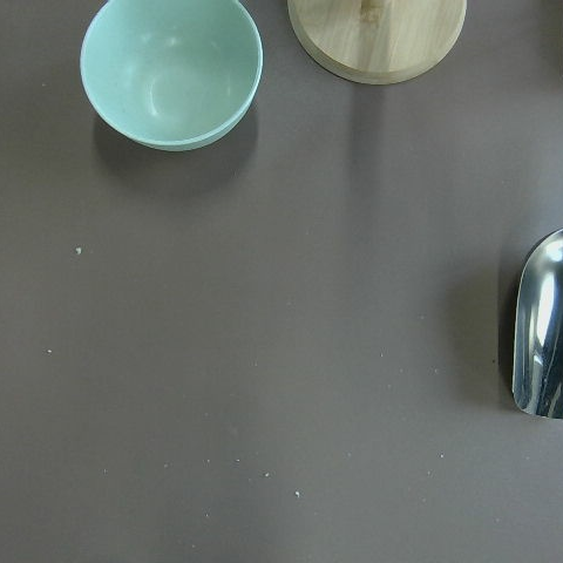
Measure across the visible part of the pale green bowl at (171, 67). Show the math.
Real size ≈ 13.1 cm
Edge pixels: (81, 75), (259, 75)
Size in the image = 259 − 81 = 178 px
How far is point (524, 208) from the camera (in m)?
0.441
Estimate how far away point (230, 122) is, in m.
0.390
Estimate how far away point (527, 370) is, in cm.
40.7
